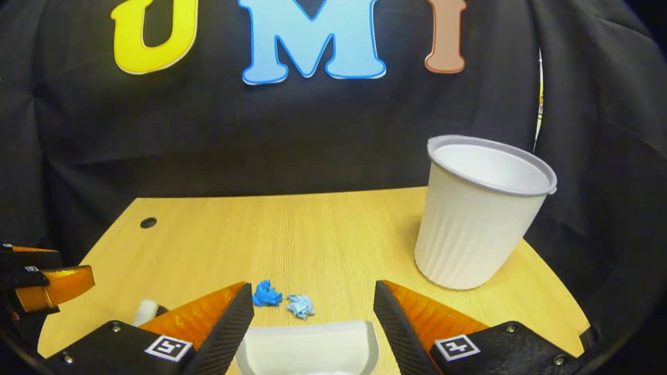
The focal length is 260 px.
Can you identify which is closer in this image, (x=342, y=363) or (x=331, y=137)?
(x=342, y=363)

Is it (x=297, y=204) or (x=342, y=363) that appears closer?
(x=342, y=363)

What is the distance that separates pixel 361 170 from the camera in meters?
0.667

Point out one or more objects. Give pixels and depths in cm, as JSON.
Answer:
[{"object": "garbage bin", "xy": [477, 211], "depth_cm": 27.2}, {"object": "dustpan", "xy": [309, 365], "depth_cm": 25.8}, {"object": "trash", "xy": [301, 307], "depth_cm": 34.0}]

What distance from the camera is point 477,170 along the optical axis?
38.1cm

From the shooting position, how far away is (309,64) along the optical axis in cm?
50.8

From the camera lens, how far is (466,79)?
570mm

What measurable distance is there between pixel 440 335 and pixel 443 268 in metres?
0.317

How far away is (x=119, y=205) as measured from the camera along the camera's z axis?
59.2 centimetres

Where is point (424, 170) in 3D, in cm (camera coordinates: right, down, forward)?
(26.2, -5.2, 69.3)

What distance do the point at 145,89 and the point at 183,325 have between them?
65.1cm

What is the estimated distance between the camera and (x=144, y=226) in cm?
50.5

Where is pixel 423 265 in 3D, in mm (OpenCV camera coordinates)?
(159, 156, 405)

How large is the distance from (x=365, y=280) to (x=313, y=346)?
0.168 m

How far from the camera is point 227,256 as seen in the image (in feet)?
1.496

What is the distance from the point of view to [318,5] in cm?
43.6

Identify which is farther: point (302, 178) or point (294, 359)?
point (302, 178)

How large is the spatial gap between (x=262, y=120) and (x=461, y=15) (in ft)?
2.127
